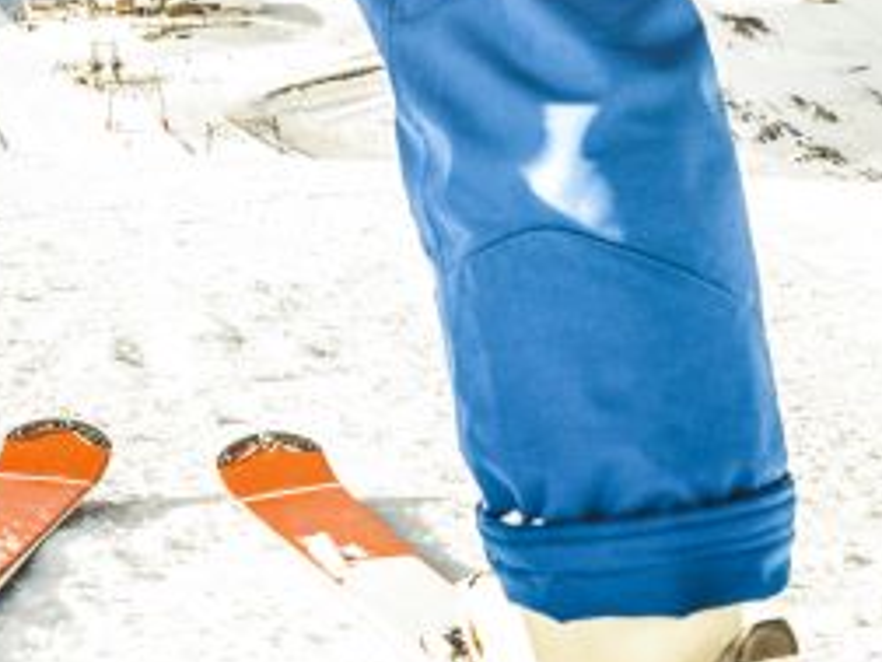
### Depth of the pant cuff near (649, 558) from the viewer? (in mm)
About 1103 millimetres.

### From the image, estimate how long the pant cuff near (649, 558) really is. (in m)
About 0.202 metres.

